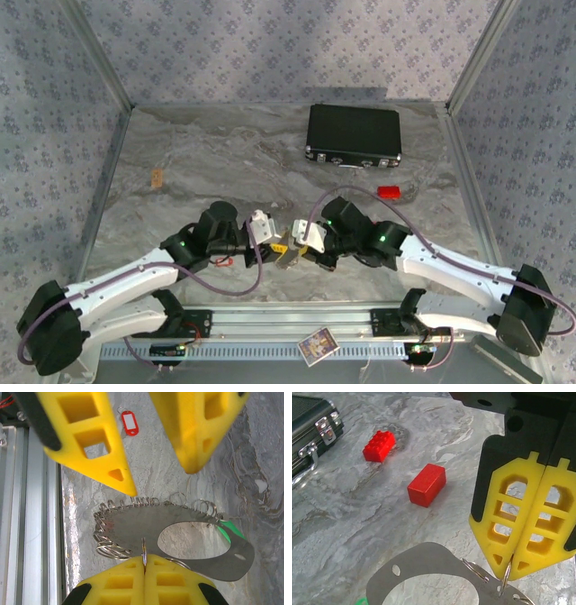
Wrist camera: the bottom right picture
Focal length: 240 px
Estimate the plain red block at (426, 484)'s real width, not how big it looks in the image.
0.039 metres

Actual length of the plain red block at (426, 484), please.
0.068 metres

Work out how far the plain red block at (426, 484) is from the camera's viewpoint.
0.332 metres

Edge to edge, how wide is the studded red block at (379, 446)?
0.036 metres

